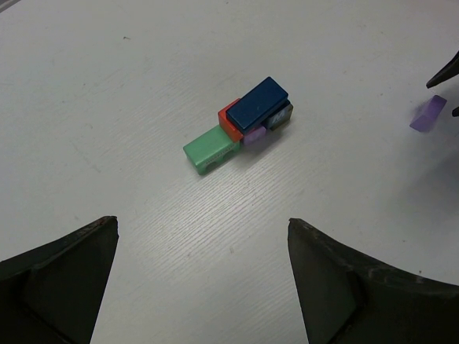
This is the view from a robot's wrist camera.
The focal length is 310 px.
Prompt: How far ahead along the tool axis is the red block at column 229, row 128 from the TCP in cm? Round it. Just the number.
Response: 18

Prompt: Do I correct left or right to get aligned with the dark blue block at column 267, row 96?
Response: right

Prompt: Ignoring left-right and up-down, how far ahead of the fingers along the gripper's pointing direction is the green block at column 213, row 148 in cm? Round it. Just the number.
Response: 18

Prompt: How deep is the dark blue block at column 267, row 96 relative to the fingertips, in the gripper's pointing direction in cm? Round it. Just the number.
Response: 19

Prompt: The red block at column 229, row 128 on the left side of the tool?
Response: No.

